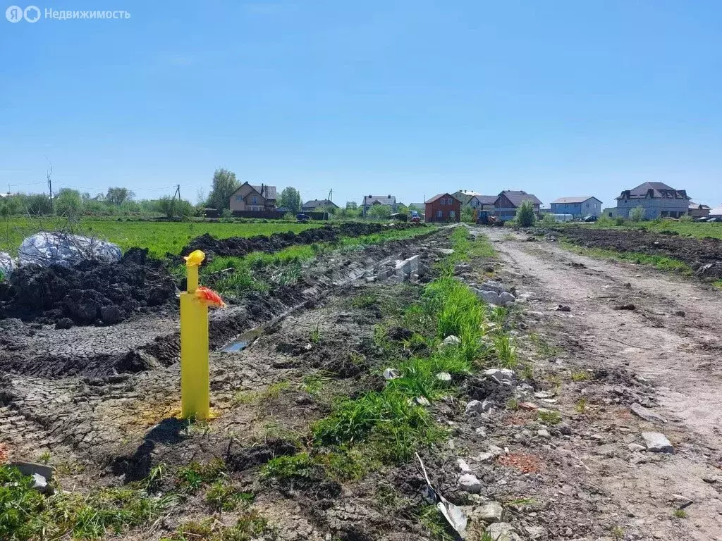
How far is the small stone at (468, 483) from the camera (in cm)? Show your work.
Edges: (458, 483), (481, 483)
True size ≈ 16.3 cm
Apparent size = 481 − 458 = 23 px
Focal length ≈ 480 px
Depth = focal length × true size / apparent size = 480 × 16.3 / 23 = 340.2 cm
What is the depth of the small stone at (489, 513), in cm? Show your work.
Edges: (472, 512), (503, 512)
True size ≈ 19.9 cm
Apparent size = 503 − 472 = 31 px
Depth = focal length × true size / apparent size = 480 × 19.9 / 31 = 308.1 cm
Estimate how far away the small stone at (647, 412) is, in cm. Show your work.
Edges: (630, 404), (664, 422)
True size ≈ 37.5 cm
Apparent size = √((664 − 630)² + (422 − 404)²) = 38 px
Depth = focal length × true size / apparent size = 480 × 37.5 / 38 = 473.7 cm
